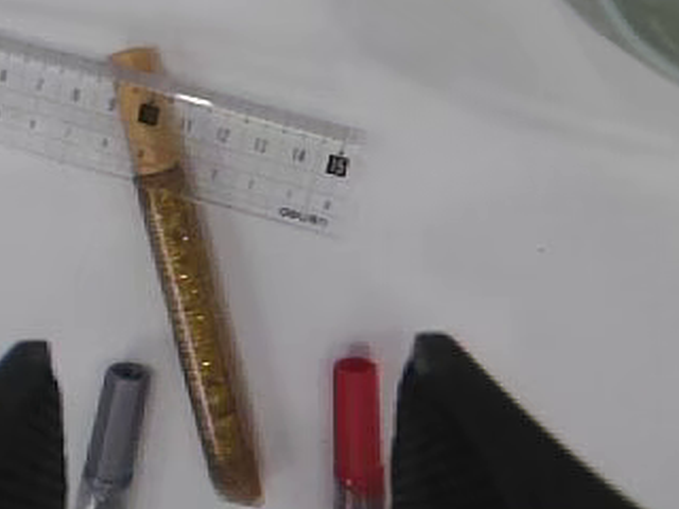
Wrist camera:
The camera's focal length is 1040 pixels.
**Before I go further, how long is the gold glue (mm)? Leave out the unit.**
126

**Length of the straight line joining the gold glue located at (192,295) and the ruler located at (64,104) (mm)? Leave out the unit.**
61

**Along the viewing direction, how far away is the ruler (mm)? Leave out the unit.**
278

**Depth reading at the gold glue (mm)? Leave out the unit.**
275

